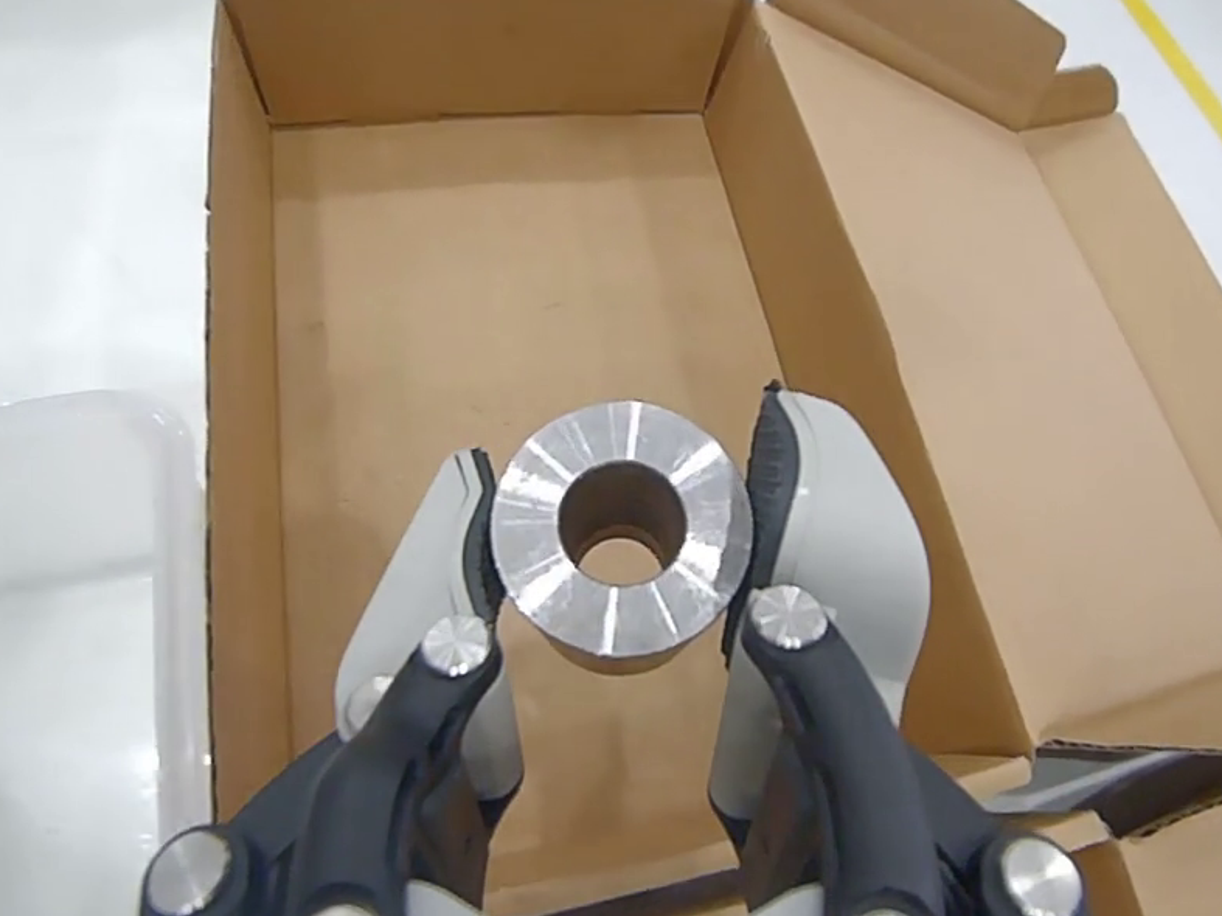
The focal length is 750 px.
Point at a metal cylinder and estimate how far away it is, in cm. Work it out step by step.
Position in the image: (621, 469)
Opposite edges: (533, 622), (710, 437)
Span in the image = √((710 − 533)² + (622 − 437)²) = 256 px
True span ≈ 3.8 cm
Distance = focal length × true span ÷ span in the image = 750 × 3.8 ÷ 256 = 11.1 cm
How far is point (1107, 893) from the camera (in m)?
0.199
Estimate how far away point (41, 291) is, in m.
0.282
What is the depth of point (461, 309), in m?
0.303
